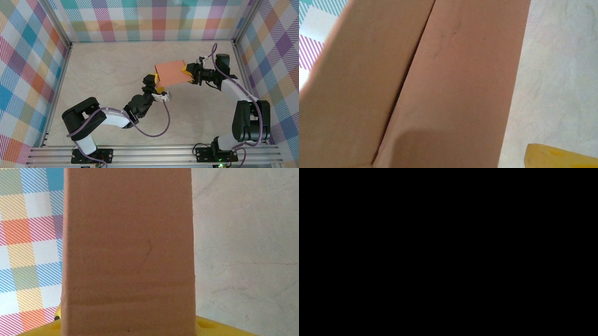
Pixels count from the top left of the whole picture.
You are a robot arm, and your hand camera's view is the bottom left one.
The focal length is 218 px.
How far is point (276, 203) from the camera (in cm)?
24.9
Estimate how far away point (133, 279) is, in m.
0.070
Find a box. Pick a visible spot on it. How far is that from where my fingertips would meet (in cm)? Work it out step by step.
Where the fingertips would meet: pixel (132, 325), depth ≈ 9.3 cm
Box: pixel (129, 265), depth ≈ 7.1 cm
Forward = object depth − fingertip depth = 7.1 − 9.3 = -2.2 cm
Right of the fingertips ≈ -0.1 cm
Down from the fingertips ≈ -2.8 cm
Distance = √(forward² + right² + down²) = √((-2.2)² + (-0.1)² + (-2.8)²) = 3.6 cm
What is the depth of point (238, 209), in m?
0.313
